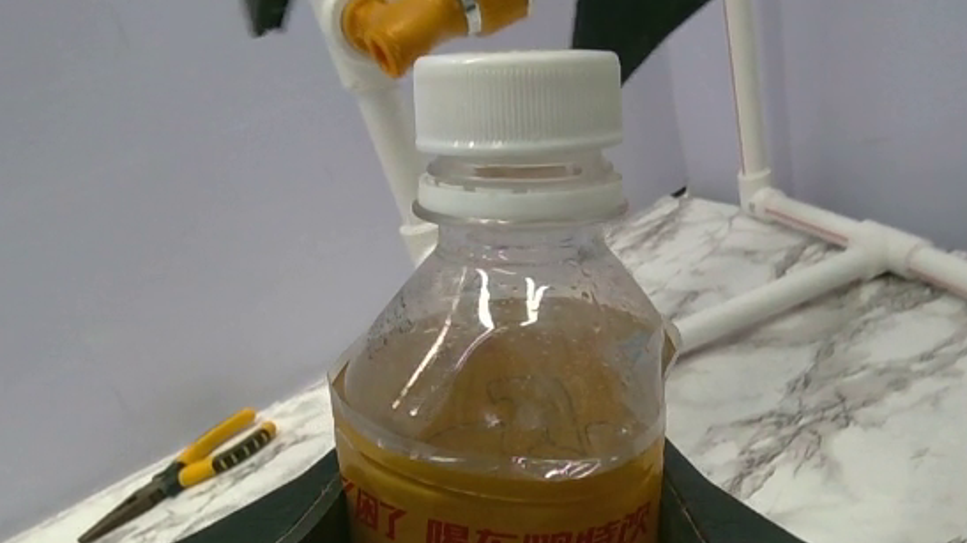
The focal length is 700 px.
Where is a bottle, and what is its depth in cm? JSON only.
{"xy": [502, 503], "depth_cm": 9.0}
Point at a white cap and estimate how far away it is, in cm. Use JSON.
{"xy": [515, 101], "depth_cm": 8.8}
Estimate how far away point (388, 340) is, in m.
0.101
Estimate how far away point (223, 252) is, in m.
0.604
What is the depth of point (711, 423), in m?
0.484
